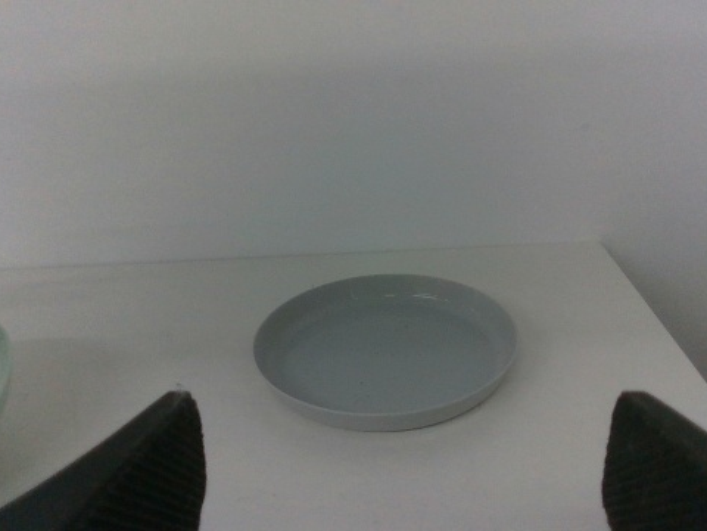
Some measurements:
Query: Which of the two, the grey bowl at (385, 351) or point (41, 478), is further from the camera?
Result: The more distant is the grey bowl at (385, 351).
